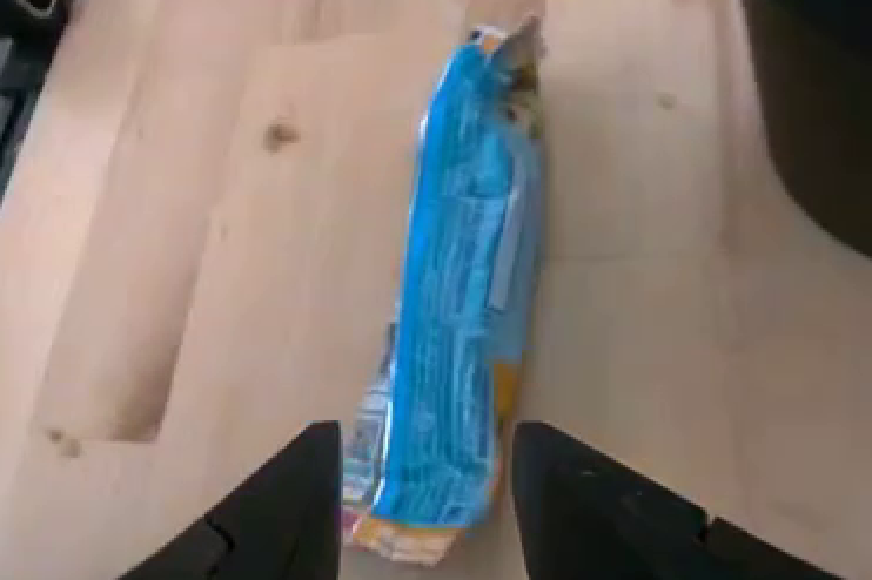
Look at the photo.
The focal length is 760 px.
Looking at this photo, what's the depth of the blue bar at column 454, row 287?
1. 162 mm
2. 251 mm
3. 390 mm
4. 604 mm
1
